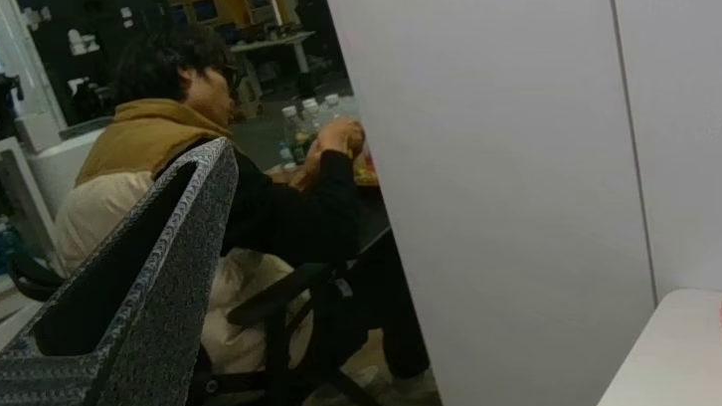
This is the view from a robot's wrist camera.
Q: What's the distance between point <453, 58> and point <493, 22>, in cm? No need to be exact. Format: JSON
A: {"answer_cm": 8}
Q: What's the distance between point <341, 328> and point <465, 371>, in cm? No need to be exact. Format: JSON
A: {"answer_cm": 39}
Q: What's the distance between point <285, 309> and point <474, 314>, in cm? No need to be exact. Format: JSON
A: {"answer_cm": 39}
